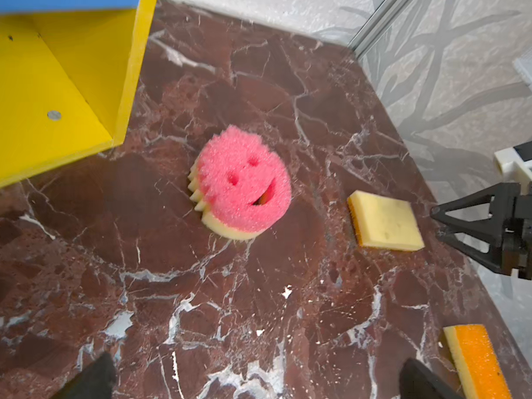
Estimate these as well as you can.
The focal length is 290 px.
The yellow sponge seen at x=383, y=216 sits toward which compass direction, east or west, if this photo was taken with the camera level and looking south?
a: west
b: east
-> a
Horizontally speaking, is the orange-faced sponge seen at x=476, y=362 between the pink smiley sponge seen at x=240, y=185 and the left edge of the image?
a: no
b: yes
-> a
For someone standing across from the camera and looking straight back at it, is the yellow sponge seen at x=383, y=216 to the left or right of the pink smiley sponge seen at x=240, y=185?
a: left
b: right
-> a
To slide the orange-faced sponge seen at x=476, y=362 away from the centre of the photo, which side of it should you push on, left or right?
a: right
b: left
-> b
